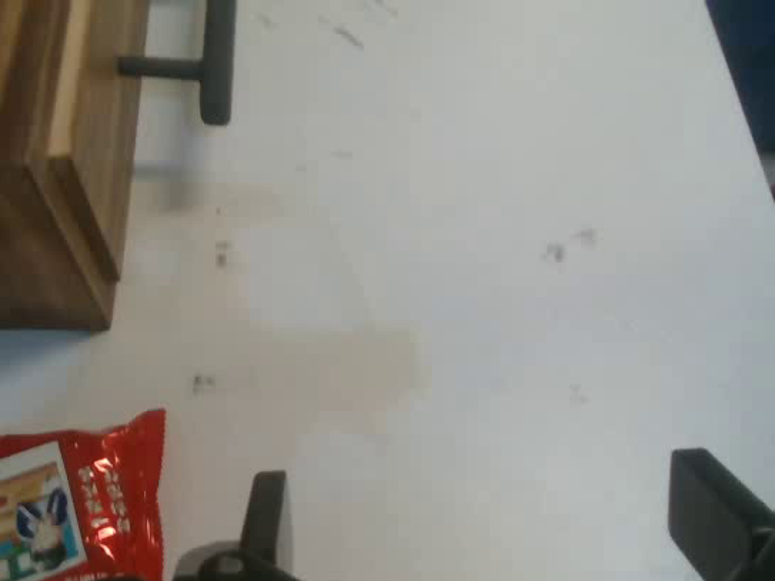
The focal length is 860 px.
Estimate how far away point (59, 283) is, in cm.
39.4
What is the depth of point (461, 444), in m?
0.419
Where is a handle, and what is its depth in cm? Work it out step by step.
Pixel: (211, 70)
Edge pixels: (120, 57), (233, 63)
Span in pixels = √((233 - 120)² + (63 - 57)²) = 113 px
Physical span ≈ 5.5 cm
Distance from the camera = focal length · physical span / span in pixels = 860 · 5.5 / 113 = 41.9 cm
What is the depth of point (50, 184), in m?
0.337
